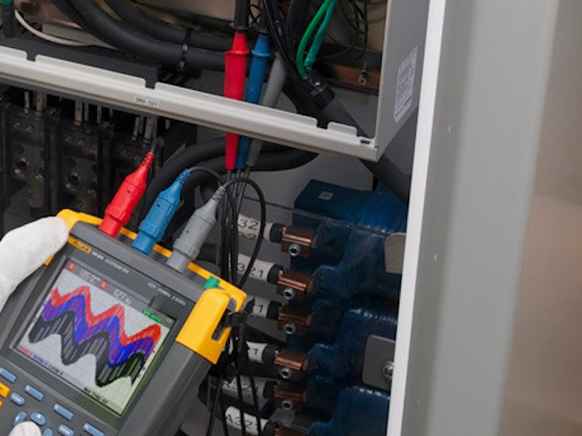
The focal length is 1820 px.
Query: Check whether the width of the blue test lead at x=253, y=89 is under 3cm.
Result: Yes.
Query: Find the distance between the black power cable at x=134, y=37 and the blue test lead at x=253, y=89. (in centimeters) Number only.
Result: 13
